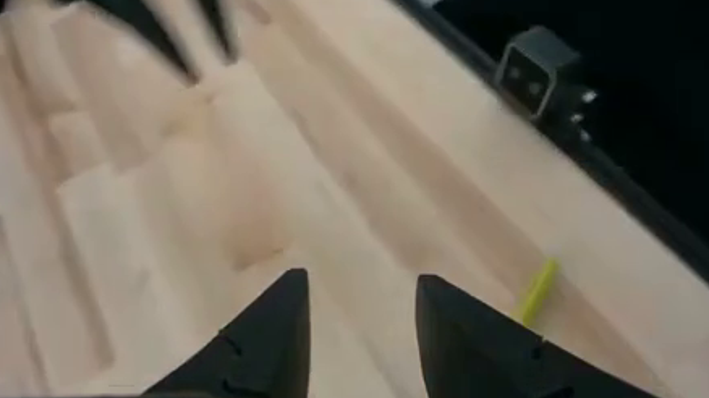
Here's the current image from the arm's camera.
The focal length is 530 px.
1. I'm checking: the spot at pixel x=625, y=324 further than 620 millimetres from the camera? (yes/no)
no
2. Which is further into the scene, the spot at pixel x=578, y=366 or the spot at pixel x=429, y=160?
the spot at pixel x=429, y=160
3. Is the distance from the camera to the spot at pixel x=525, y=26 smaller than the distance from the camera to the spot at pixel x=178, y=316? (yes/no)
no
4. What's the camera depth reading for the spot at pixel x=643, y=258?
roughly 329 millimetres
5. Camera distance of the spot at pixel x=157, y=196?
roughly 372 millimetres
